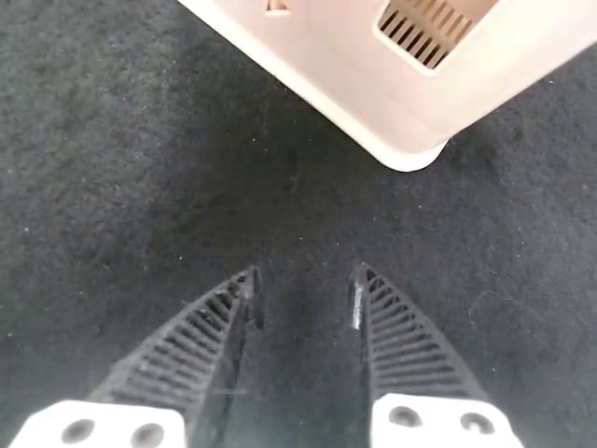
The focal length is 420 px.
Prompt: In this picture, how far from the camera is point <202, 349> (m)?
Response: Roughly 0.100 m.

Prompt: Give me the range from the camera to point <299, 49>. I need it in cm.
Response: 17.0 cm or so.

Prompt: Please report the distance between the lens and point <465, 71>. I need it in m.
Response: 0.138 m.

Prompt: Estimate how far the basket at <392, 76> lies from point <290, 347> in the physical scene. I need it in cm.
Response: It's about 10.5 cm.

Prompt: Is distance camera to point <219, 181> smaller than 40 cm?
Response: Yes

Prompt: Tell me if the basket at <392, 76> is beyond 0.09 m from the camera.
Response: Yes

